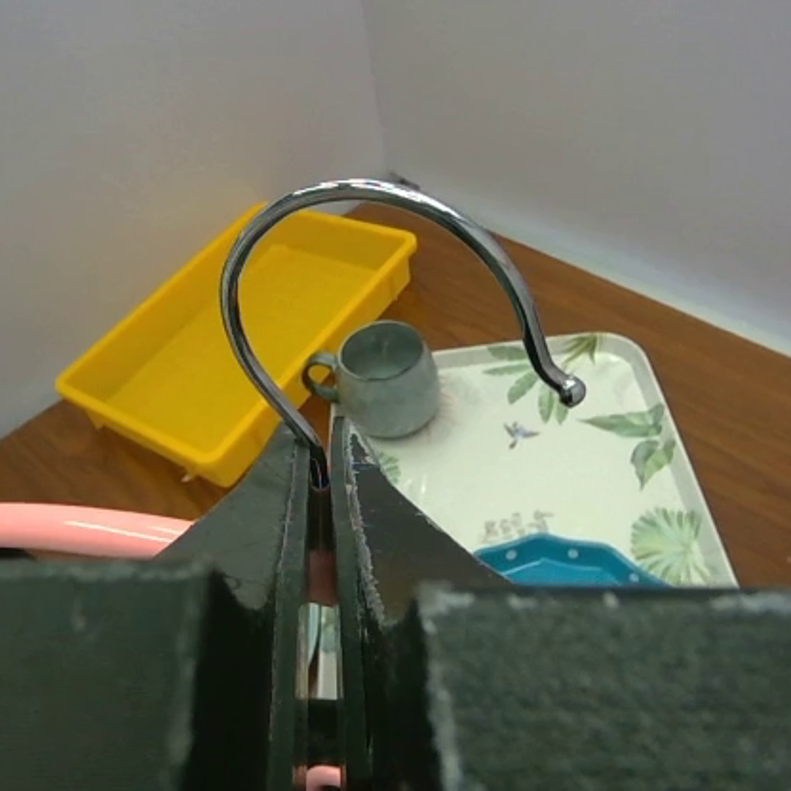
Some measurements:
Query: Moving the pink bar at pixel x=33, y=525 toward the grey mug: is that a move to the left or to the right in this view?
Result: Right
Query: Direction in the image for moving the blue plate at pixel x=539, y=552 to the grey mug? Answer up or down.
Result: Up
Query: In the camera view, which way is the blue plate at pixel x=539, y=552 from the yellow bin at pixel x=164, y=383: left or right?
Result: Right
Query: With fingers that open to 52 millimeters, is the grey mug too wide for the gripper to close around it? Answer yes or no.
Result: Yes
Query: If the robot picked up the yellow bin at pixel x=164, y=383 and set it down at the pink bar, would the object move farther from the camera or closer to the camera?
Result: Closer
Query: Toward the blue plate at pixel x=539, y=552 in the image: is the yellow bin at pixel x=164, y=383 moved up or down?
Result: Down
